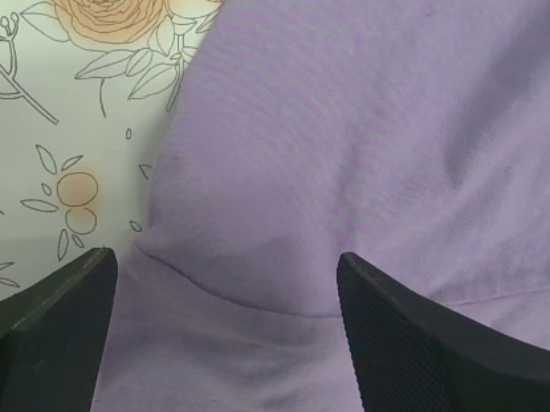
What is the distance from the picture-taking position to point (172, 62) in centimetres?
16.3

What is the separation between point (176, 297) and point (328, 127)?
2.96 inches

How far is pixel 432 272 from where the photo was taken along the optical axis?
0.190m

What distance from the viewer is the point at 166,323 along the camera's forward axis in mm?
167

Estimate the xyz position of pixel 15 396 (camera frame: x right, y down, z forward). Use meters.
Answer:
(-0.042, 0.031, 0.080)

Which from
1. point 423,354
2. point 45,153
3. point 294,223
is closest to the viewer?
point 423,354

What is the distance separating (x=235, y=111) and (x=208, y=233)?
4.1 centimetres

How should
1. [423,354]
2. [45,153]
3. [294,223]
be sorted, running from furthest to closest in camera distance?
[294,223], [45,153], [423,354]

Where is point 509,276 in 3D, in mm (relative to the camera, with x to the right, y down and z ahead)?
(85, 25, 197)

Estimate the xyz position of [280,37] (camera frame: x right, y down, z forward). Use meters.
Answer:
(0.002, -0.055, 0.171)

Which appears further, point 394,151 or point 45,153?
point 394,151

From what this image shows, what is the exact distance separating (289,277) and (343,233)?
24 mm

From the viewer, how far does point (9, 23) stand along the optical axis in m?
0.151

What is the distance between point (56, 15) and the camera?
0.154 m

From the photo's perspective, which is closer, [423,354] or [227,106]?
[423,354]

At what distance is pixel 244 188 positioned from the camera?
0.172 metres

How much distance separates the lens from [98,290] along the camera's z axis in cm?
13.1

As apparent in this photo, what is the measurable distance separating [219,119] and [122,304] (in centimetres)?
6.7

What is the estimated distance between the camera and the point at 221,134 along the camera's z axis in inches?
6.64

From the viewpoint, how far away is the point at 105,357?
0.538 ft

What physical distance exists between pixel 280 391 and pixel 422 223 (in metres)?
0.076

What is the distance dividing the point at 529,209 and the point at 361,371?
108mm
